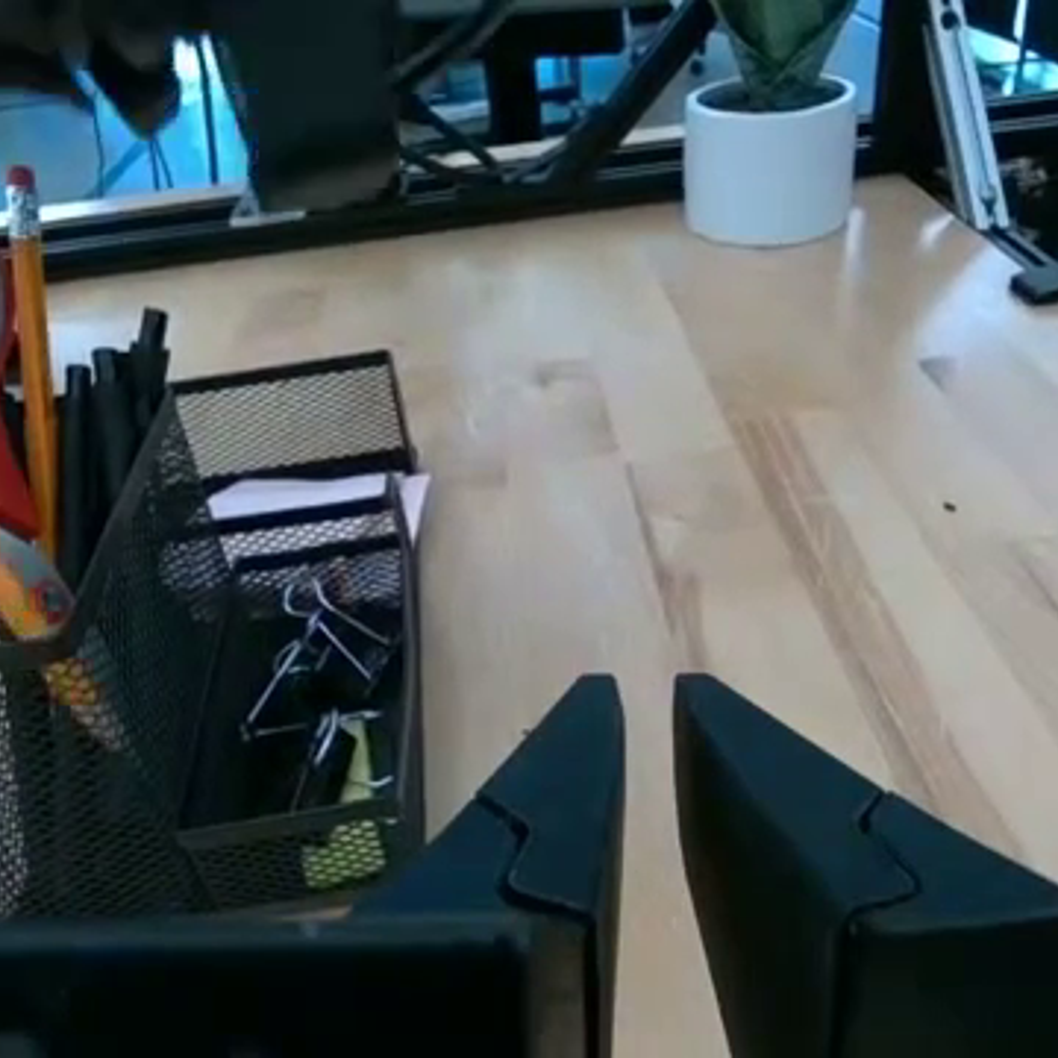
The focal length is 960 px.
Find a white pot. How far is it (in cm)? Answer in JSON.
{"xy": [765, 160], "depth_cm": 51.7}
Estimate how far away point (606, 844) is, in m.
0.070
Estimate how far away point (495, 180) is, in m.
0.622
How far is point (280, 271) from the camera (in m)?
0.590
